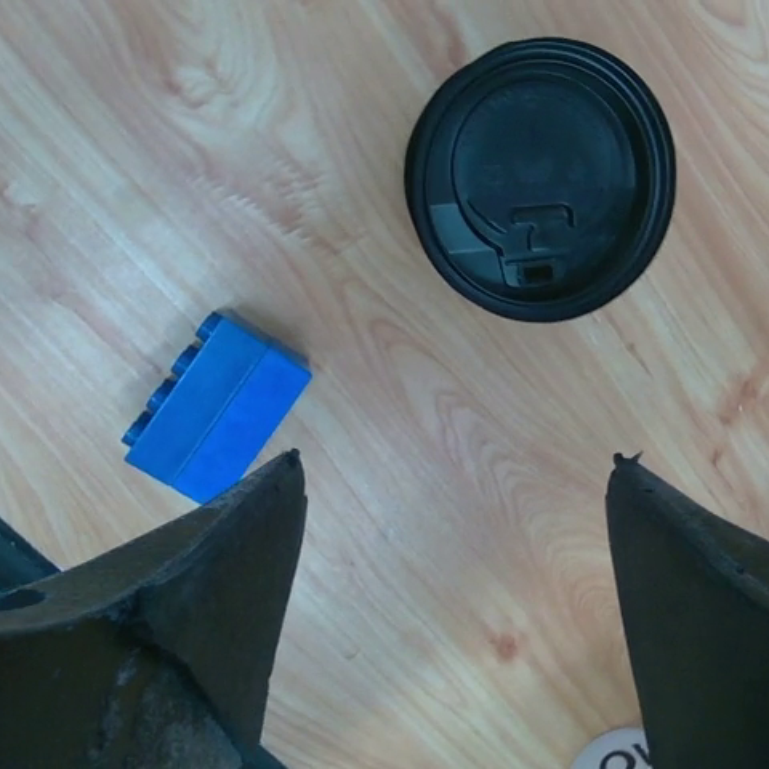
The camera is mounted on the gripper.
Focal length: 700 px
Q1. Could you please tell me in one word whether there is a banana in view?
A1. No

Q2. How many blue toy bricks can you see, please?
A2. There is one blue toy brick.

Q3. How far does the camera sit from the thing near (542, 177), in centimeters?
A3. About 24.3 centimetres from the camera.

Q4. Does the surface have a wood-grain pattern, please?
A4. Yes, it does.

Q5. In the real world, how wide is the thing near (542, 177), in centimeters?
A5. Roughly 9.3 centimetres.

